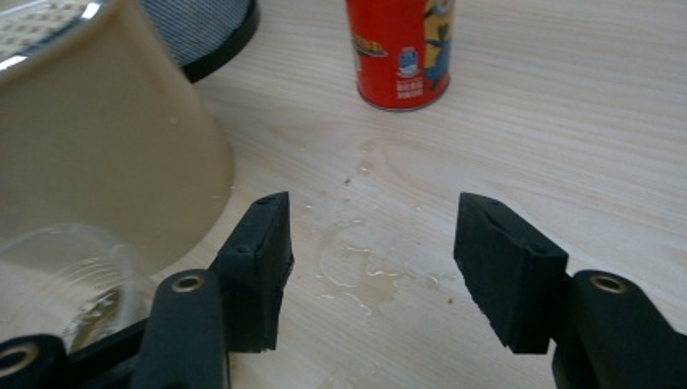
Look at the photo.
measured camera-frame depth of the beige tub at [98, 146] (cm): 15.0
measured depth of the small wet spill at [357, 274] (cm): 19.2
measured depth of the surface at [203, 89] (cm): 30.7
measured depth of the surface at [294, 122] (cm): 26.3
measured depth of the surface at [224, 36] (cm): 31.0
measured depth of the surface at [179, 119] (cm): 18.3
